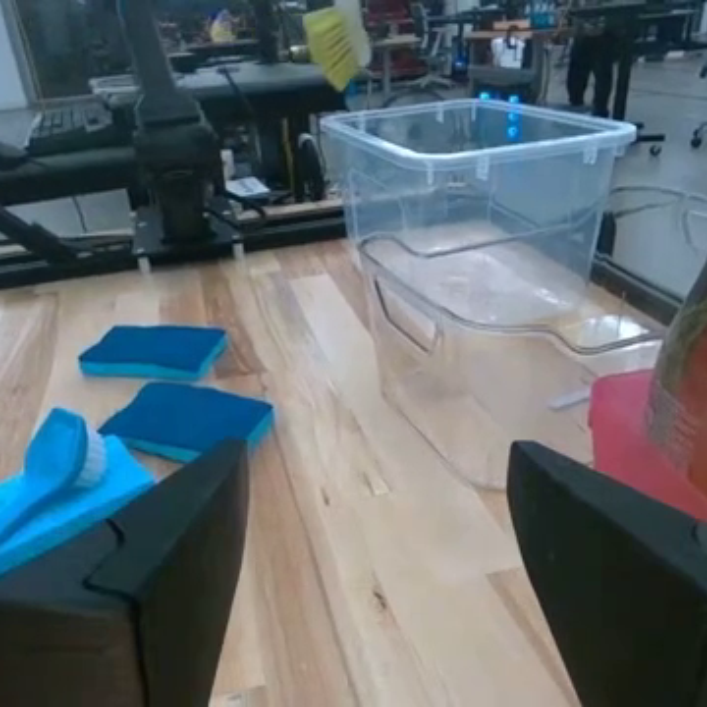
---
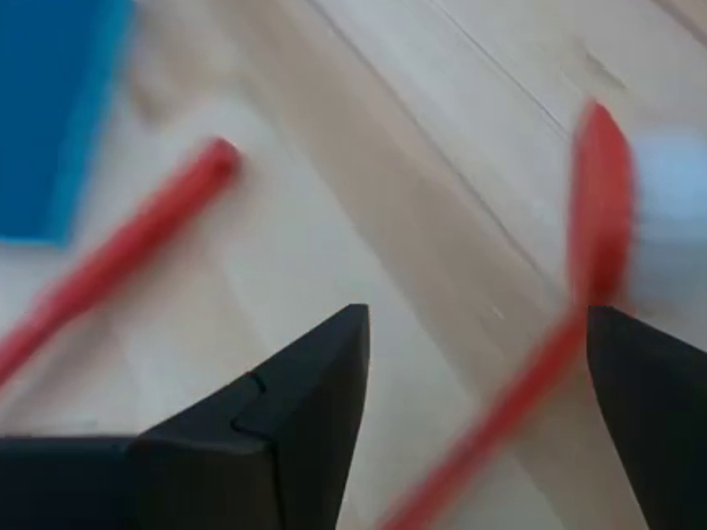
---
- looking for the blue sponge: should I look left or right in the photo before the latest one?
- Left
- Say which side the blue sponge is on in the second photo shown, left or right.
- Left
